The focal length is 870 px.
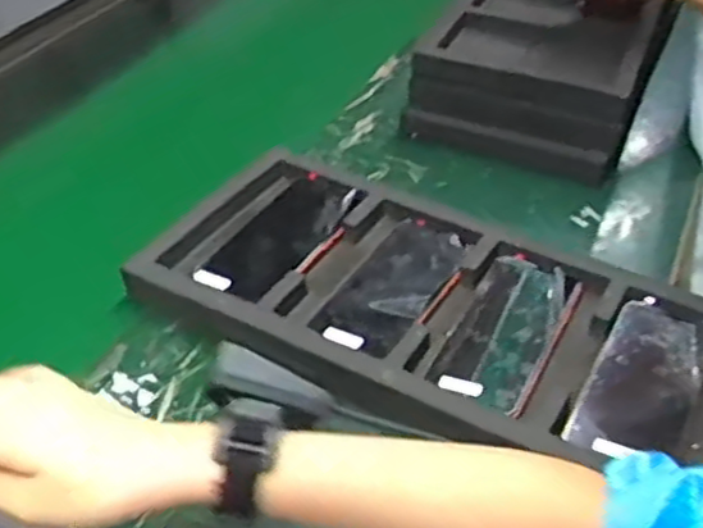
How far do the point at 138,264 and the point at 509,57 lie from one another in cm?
53.0

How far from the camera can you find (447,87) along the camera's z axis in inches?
35.87

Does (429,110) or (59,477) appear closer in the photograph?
(59,477)

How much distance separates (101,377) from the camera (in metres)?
0.68

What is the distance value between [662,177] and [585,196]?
0.259 feet

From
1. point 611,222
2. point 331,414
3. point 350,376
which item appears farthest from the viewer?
point 611,222

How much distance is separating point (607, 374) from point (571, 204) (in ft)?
0.82

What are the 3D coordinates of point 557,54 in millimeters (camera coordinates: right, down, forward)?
(238, -242, 1001)

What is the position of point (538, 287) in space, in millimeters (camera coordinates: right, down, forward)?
(158, 20, 731)

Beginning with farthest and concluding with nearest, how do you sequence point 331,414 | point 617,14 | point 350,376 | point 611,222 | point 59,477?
point 617,14, point 611,222, point 350,376, point 331,414, point 59,477

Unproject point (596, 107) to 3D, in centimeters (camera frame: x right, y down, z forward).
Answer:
(24.0, -15.4, 84.8)

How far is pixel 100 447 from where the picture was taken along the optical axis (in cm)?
45.5

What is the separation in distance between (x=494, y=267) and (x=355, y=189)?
6.46 inches

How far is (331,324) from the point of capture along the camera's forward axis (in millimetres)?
698

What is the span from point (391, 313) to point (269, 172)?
22.8 centimetres

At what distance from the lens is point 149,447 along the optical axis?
45.6 cm

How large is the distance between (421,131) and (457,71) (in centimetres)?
7.7

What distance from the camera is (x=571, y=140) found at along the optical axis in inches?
34.31

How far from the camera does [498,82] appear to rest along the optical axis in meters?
0.88

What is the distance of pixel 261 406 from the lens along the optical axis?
492 millimetres

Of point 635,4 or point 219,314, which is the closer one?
point 219,314

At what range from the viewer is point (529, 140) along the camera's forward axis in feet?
2.93
